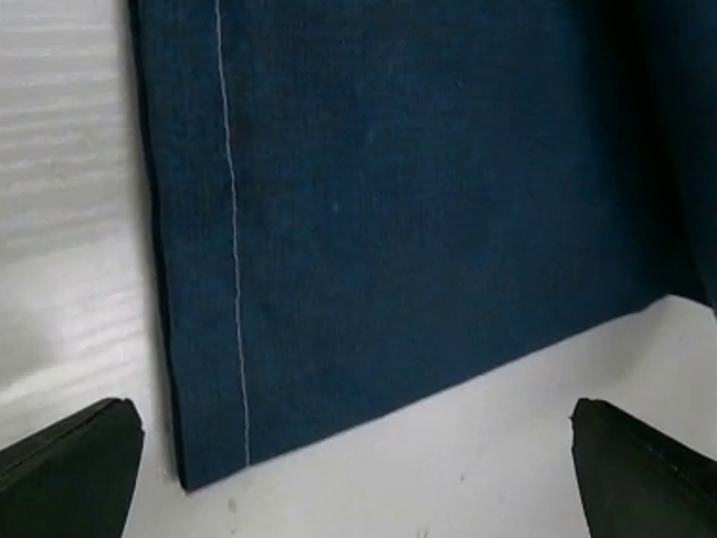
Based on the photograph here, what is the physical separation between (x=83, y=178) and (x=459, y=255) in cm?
12.2

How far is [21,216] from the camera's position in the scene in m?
0.151

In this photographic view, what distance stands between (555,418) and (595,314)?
4.7cm

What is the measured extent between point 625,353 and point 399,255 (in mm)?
165

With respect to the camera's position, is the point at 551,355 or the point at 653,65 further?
the point at 551,355

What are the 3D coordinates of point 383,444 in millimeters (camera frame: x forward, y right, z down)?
(240, 8, 58)

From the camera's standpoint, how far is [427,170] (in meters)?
0.221

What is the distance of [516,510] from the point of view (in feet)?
1.005

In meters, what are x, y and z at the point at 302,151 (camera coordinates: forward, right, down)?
(0.191, -0.014, -0.029)

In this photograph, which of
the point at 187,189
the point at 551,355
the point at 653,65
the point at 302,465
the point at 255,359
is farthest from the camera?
the point at 551,355

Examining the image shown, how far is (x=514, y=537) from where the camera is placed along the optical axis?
311 millimetres

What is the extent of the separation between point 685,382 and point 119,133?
337 millimetres

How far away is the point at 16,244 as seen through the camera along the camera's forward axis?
0.151 meters

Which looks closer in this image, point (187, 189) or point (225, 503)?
point (187, 189)

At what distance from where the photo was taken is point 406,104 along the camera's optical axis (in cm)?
20.9

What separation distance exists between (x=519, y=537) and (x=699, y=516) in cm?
24.4

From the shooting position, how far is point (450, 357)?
24.9 centimetres

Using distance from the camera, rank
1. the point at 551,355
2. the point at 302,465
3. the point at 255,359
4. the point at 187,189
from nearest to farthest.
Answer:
1. the point at 187,189
2. the point at 255,359
3. the point at 302,465
4. the point at 551,355

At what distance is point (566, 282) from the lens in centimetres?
28.5

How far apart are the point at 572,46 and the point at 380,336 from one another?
118mm

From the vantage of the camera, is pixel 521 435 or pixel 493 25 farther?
pixel 521 435

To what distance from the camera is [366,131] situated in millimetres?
202

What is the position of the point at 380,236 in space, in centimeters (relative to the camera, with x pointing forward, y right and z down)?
(21.5, 0.6, -0.9)
